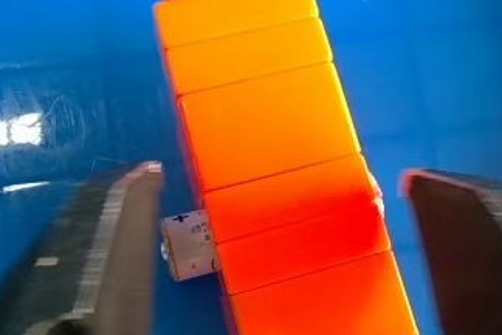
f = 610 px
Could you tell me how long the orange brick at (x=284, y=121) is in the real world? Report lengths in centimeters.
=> 3 centimeters
